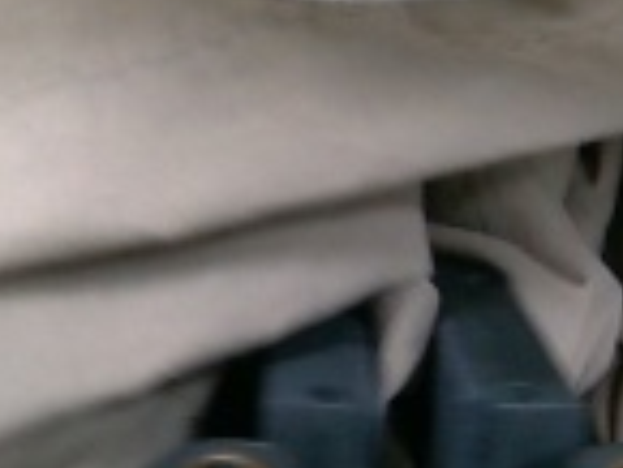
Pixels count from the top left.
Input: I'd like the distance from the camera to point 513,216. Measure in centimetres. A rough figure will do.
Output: approximately 11 centimetres
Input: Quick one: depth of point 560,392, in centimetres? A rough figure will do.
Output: approximately 8 centimetres
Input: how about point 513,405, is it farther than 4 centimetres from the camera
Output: yes
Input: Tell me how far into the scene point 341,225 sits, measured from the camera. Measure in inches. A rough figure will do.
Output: approximately 4 inches
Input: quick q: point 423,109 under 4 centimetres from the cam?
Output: no
